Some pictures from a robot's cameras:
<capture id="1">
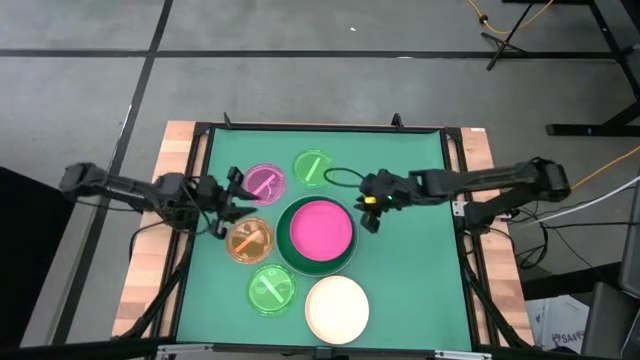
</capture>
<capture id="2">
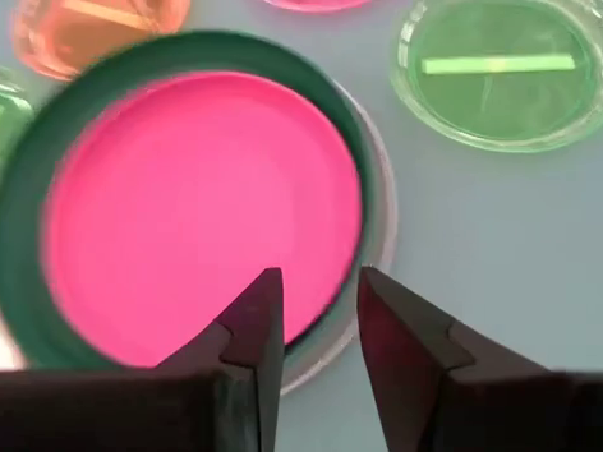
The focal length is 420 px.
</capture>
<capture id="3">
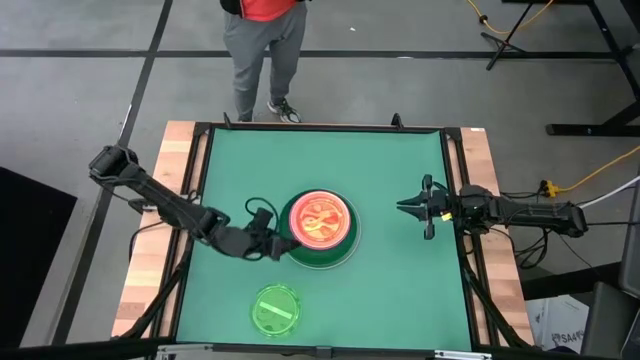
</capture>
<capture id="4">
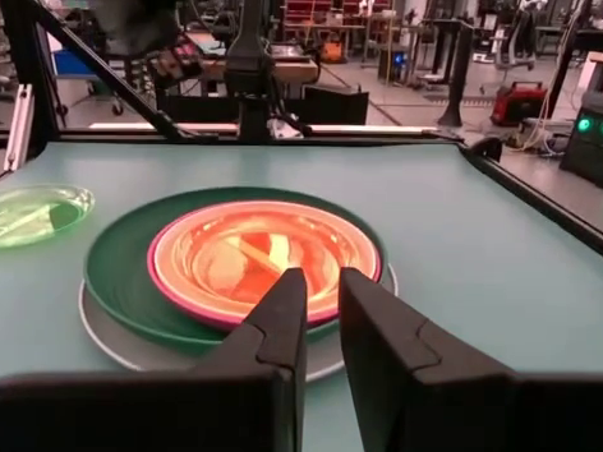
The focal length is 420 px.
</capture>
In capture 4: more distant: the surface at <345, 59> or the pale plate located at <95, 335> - The surface at <345, 59>
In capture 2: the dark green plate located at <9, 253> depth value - 261 millimeters
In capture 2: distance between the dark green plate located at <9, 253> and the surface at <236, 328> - 262 millimeters
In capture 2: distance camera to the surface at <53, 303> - 247 millimeters
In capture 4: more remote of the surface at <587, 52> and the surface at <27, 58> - The surface at <587, 52>
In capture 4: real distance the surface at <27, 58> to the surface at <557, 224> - 816 millimeters
